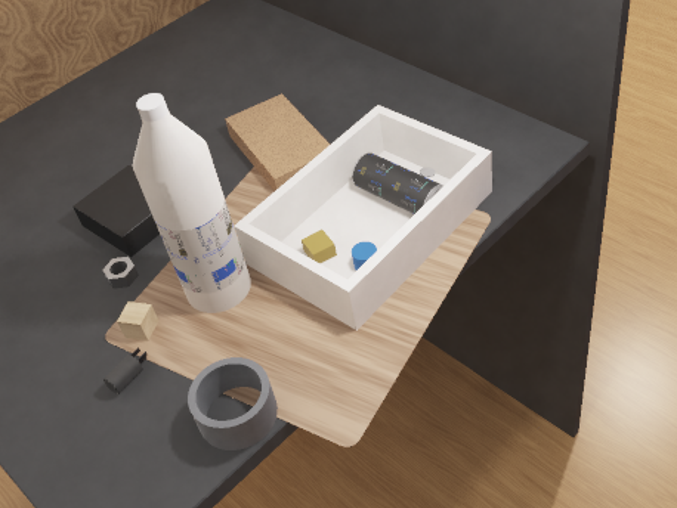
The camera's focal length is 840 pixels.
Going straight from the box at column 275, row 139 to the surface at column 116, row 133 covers 0.31 m.
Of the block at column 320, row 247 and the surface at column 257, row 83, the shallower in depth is the block at column 320, row 247.
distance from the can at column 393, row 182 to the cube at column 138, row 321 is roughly 0.39 m
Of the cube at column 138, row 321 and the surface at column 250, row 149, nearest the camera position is the cube at column 138, row 321.
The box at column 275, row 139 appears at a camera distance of 1.27 m.
